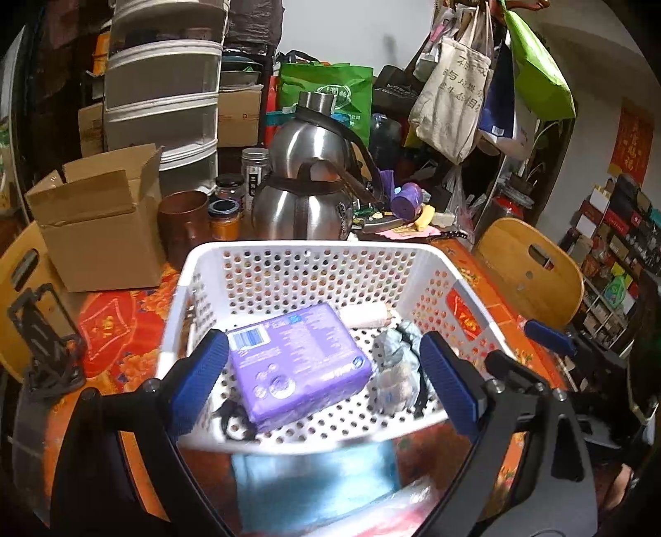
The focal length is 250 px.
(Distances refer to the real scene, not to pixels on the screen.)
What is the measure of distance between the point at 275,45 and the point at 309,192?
71.8 cm

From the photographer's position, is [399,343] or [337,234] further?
[337,234]

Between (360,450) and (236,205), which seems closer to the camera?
(360,450)

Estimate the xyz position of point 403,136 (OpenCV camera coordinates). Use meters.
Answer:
(0.351, -0.554, 0.989)

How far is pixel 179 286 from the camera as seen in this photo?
0.20m

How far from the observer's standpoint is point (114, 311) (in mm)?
284

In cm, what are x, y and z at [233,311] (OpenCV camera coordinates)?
(-11.8, 6.6, 31.4)

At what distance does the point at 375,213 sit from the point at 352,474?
501mm

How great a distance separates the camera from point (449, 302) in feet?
0.91

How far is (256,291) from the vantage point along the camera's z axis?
0.992 ft

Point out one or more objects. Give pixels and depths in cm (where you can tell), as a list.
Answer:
- cardboard box [98,223]
- blue cloth [313,483]
- white basket [297,442]
- purple pack [299,364]: 20.7 cm

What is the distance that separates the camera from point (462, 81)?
1.730 ft

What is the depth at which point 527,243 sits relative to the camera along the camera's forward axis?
0.59 m

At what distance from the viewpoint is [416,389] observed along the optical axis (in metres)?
0.23

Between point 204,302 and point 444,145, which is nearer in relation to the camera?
point 204,302

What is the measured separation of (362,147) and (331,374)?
0.961 feet

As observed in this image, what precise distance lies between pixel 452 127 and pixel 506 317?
22.22 inches

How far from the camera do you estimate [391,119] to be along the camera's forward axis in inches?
37.48
